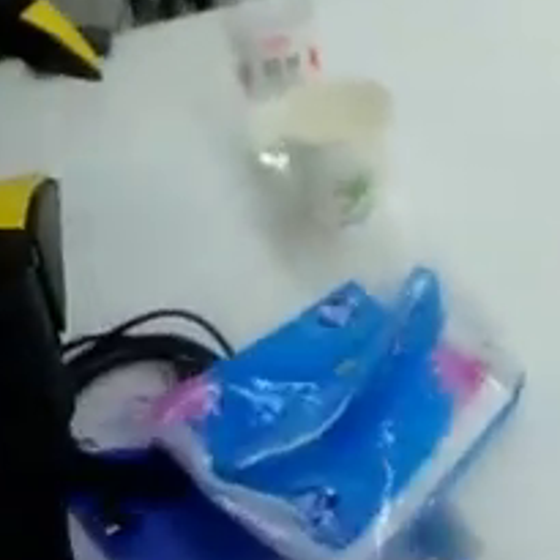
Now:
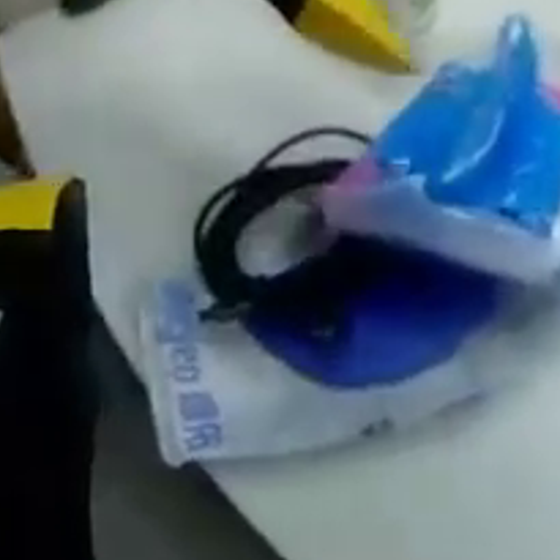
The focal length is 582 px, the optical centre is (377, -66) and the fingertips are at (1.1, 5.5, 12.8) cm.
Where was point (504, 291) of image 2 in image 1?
out of view
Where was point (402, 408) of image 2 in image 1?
out of view
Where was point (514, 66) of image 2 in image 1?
[412, 323]
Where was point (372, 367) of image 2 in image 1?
out of view
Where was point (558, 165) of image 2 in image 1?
[403, 460]
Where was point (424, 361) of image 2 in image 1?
out of view
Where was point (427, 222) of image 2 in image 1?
[217, 488]
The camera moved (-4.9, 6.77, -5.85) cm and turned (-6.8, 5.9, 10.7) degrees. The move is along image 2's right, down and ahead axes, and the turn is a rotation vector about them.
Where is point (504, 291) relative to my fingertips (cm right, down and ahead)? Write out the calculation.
In image 1: out of view, so can't triangulate
Estimated depth: about 20.3 cm
Right of the camera: about 5.2 cm
Down from the camera: about 14.7 cm
Offset = (right, down, depth) - fingertips = (5.2, 14.7, 20.3) - (1.1, 5.5, 12.8) = (4.1, 9.2, 7.5) cm
If I closed now, would that point be between the fingertips? no
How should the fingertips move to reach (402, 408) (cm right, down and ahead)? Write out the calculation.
In image 1: out of view, so can't triangulate
Estimated depth: about 15.8 cm
Right of the camera: about 0.9 cm
Down from the camera: about 17.2 cm
Offset = (right, down, depth) - fingertips = (0.9, 17.2, 15.8) - (1.1, 5.5, 12.8) = (-0.2, 11.7, 3.0) cm
If I closed now, would that point be between the fingertips? no
